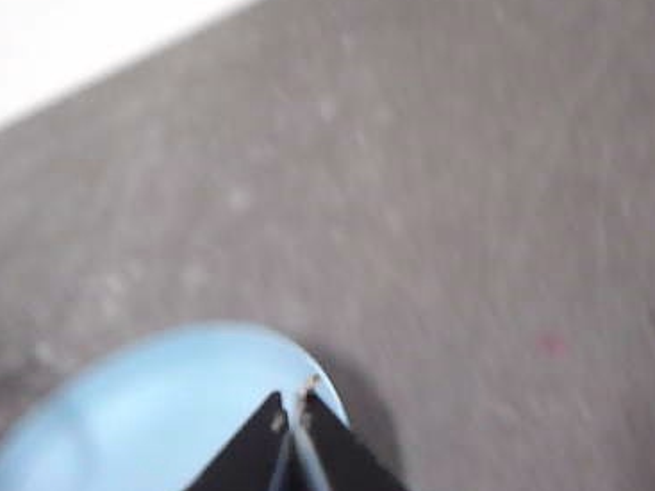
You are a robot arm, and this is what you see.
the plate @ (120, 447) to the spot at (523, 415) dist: 18.7 cm
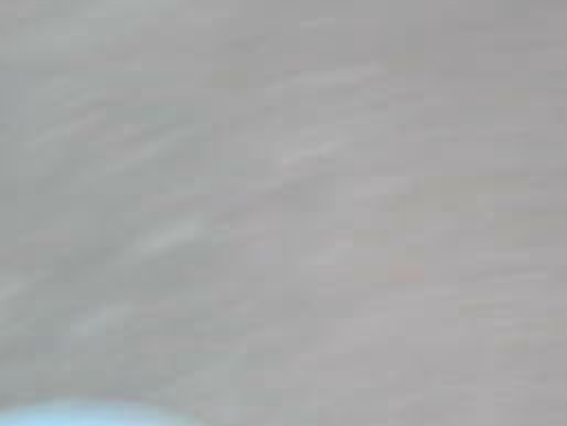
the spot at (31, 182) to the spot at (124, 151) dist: 5.2 cm
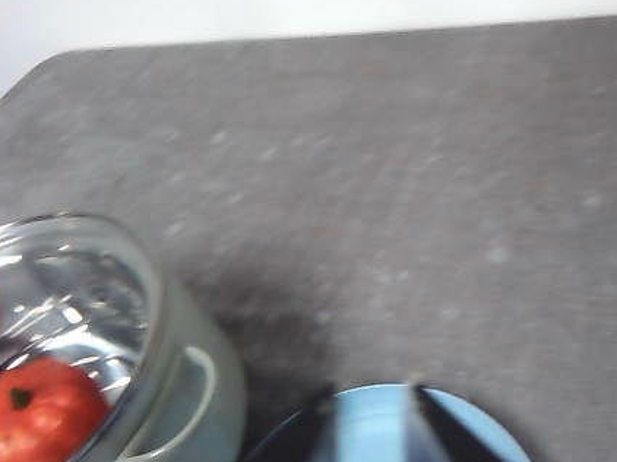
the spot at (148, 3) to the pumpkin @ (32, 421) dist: 67.2 cm
